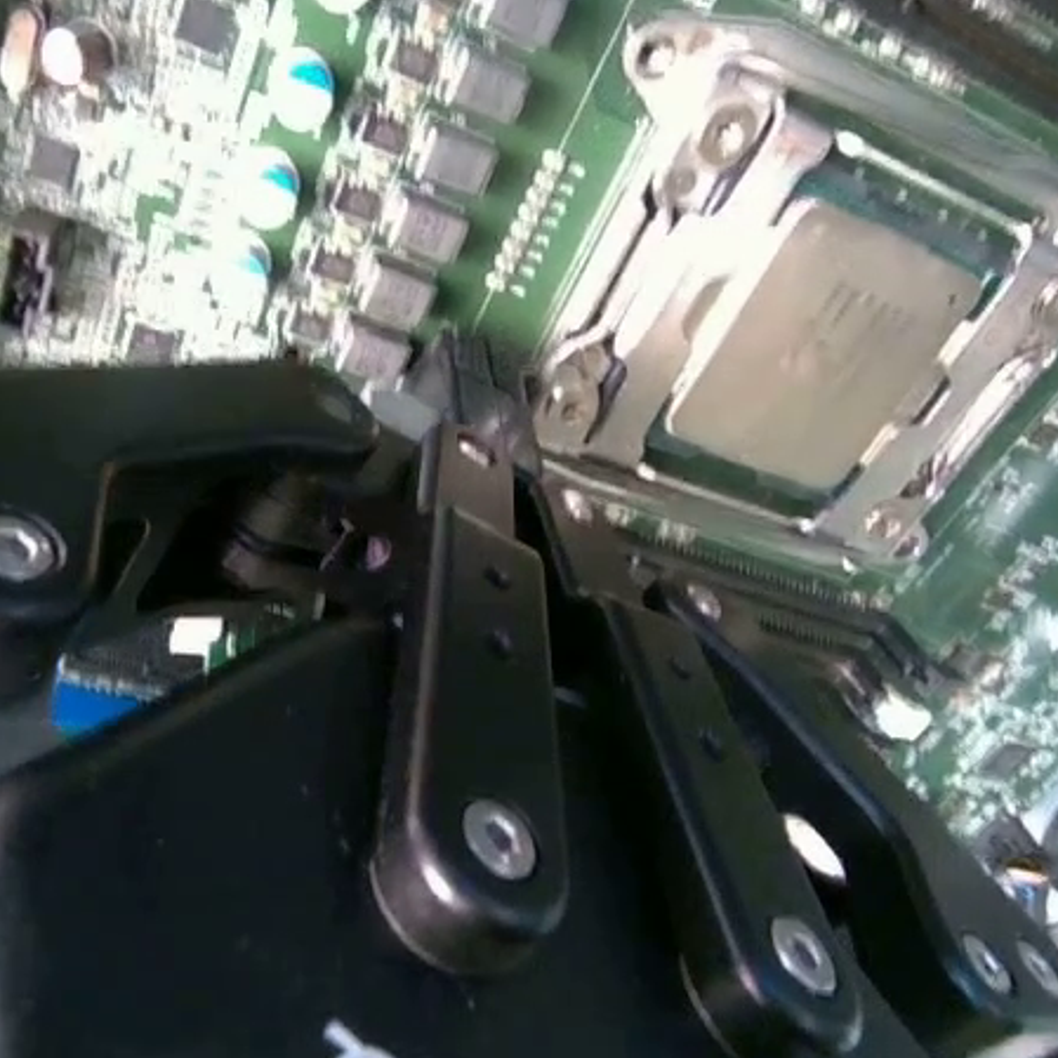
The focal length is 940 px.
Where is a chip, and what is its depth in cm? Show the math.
Position in the image: (455, 159)
Edges: (421, 147), (490, 170)
Apparent size = sqrt((490 - 421)**2 + (170 - 147)**2) = 73 px
Actual size ~ 1.0 cm
Depth = focal length * actual size / apparent size = 940 * 1.0 / 73 = 12.9 cm
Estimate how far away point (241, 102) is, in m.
0.130
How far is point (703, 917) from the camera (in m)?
0.074
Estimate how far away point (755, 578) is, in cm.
18.8
